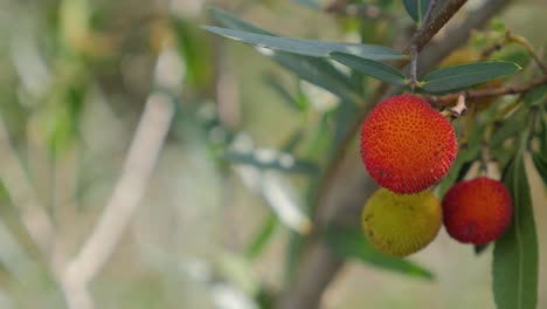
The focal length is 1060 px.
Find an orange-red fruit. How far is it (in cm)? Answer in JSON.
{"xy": [407, 144], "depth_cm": 21.8}
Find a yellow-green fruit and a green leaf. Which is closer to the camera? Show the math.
Yellow-green fruit: at (401, 221), depth: about 24.8 cm
Green leaf: at (306, 45), depth: about 22.1 cm
Depths: 22.1 < 24.8
Closer to the camera: green leaf
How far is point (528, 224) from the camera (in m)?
0.256
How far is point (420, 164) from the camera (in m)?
0.217
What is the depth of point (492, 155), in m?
0.271
